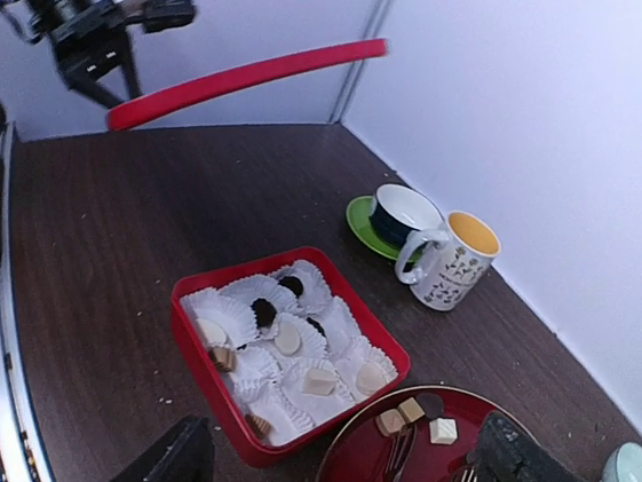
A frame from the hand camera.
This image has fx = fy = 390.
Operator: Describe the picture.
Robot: A robot arm holds a long red object above a dark table with an open red box of chocolates in paper liners, two cups and a round red container.
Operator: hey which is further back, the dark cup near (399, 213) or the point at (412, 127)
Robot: point at (412, 127)
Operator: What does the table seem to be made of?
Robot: The table seems to be made of dark wood.
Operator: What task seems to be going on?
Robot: Opening or closing a chocolate box
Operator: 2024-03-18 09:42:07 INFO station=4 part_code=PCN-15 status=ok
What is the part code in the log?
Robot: The part code in the log is PCN-15.
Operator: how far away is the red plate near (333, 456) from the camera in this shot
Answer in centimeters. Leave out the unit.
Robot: 32.2
